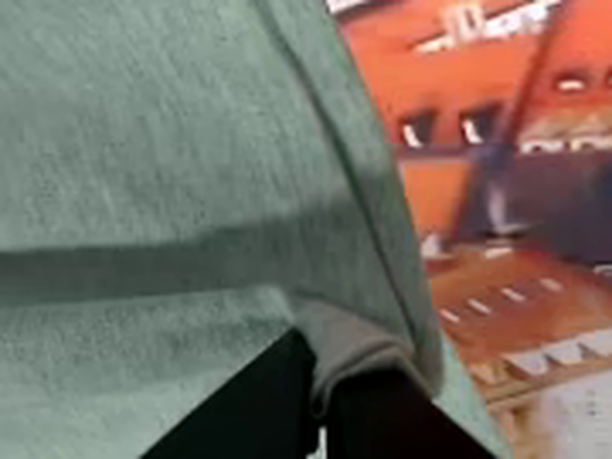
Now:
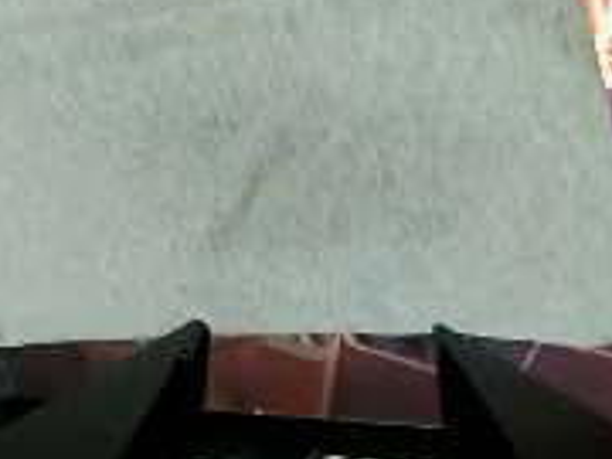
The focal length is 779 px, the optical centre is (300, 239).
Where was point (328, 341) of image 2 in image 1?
out of view
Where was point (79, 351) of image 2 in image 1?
out of view
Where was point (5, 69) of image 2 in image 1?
out of view
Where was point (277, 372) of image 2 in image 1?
out of view
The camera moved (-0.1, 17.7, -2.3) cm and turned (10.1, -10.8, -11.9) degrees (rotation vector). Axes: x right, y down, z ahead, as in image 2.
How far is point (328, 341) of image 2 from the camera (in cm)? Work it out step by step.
Same point in image 1: out of view, so can't triangulate
Depth: about 33.8 cm
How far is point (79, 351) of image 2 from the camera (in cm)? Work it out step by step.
Same point in image 1: out of view, so can't triangulate
Depth: about 41.3 cm
